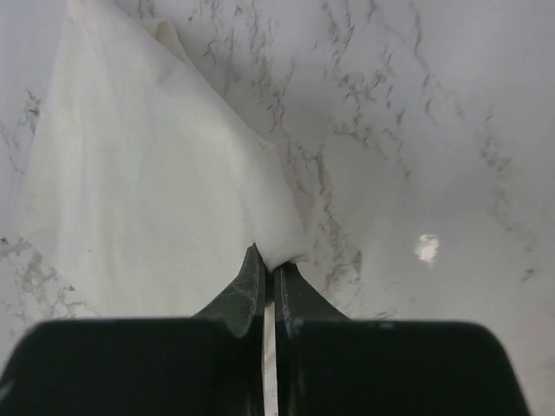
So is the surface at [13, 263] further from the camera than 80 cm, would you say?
no

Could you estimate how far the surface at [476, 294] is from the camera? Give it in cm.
19.8

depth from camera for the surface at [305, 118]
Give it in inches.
8.6

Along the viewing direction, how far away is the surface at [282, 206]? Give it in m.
0.142

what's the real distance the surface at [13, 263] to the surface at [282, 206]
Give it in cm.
33.0

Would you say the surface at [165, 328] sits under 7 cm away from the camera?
yes

